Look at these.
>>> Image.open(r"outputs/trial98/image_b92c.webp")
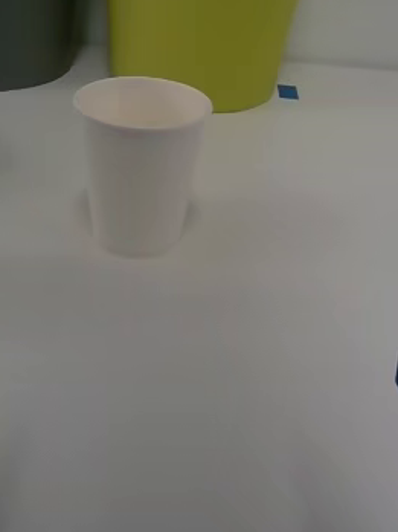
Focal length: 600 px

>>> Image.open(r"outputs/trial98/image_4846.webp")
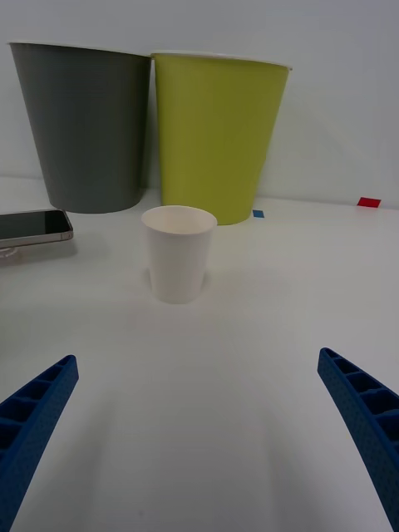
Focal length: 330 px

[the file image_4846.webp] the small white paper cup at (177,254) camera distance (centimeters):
29.1
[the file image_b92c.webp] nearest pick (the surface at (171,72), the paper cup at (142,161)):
paper cup at (142,161)
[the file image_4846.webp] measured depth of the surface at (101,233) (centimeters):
46.7
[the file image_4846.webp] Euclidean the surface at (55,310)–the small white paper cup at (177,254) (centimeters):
13.1
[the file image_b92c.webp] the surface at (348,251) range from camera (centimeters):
35.9
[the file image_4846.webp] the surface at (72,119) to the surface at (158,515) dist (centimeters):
46.1
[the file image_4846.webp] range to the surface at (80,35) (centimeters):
54.6
